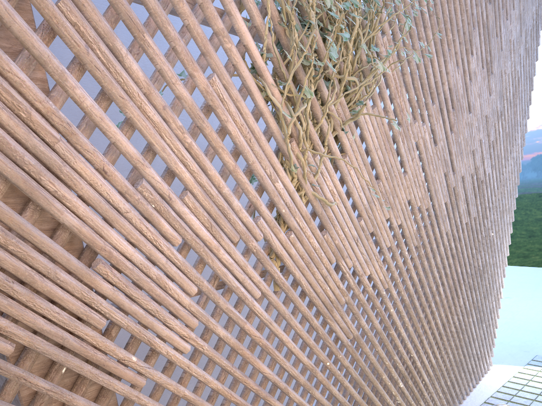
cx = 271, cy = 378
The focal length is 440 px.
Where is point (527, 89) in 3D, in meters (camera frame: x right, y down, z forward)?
(2.24, -2.53, 3.81)

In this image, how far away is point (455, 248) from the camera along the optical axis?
3.33 meters

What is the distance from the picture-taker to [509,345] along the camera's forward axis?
5.62m

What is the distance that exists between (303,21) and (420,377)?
2453 millimetres

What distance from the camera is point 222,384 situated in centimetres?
148

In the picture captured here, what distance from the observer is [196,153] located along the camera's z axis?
47.5 inches

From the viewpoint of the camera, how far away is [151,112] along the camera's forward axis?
108cm

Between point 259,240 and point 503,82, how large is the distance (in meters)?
3.03

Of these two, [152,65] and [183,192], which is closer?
[183,192]

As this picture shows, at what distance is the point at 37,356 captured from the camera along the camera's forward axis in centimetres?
104

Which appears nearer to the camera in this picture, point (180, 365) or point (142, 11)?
point (180, 365)

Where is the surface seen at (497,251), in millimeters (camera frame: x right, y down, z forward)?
(2175, -1215, 4176)

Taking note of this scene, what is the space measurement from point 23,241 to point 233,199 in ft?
2.13

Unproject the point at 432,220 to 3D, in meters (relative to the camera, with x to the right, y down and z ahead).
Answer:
(1.00, -0.98, 2.69)

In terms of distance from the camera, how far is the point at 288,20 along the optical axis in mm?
1380

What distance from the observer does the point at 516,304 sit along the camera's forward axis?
24.6 ft

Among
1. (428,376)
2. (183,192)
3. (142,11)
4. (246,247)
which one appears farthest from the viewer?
(428,376)

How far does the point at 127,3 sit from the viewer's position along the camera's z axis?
0.98 metres

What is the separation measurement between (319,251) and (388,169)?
2.31 ft

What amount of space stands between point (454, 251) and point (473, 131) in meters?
0.78

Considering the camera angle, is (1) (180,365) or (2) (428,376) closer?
(1) (180,365)

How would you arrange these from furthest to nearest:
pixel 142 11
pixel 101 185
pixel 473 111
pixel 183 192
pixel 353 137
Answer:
pixel 473 111
pixel 142 11
pixel 353 137
pixel 183 192
pixel 101 185

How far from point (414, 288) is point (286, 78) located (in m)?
1.70
